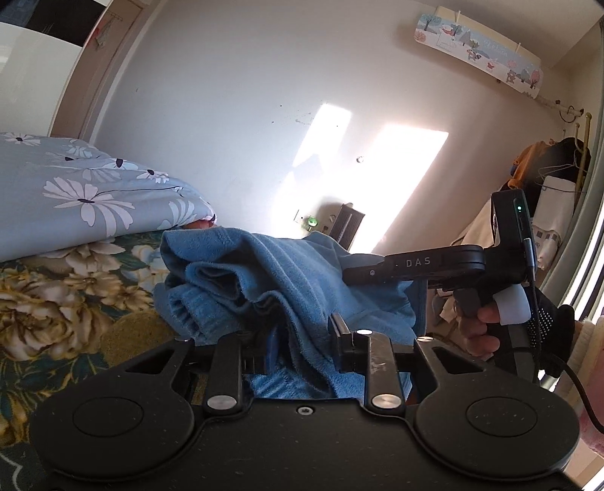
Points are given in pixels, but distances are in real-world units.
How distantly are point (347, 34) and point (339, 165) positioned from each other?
103.0 cm

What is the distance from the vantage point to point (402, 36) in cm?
146.3

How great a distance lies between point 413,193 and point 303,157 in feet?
2.41

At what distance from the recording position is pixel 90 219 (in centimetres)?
39.6

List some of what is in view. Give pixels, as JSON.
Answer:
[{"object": "floral bedspread", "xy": [56, 302]}, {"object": "bunched blue fleece garment", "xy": [271, 276]}]

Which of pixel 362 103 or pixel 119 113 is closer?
pixel 362 103

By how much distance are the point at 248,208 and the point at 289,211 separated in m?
0.30

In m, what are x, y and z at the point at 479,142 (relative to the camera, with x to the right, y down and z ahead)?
(1.090, -0.695, 1.442)

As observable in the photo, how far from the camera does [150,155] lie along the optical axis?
6.955 ft

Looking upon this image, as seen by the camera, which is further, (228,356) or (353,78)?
(353,78)

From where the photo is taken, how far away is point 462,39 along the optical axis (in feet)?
3.90

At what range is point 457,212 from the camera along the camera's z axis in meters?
1.54

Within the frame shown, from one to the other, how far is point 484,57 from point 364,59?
82.8cm

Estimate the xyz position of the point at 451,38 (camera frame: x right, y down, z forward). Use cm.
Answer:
(91.0, -135.2, 121.9)

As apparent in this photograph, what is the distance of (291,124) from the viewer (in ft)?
5.74

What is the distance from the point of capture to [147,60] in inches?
80.63

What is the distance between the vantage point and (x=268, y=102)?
1.77 m

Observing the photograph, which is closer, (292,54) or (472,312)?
(472,312)
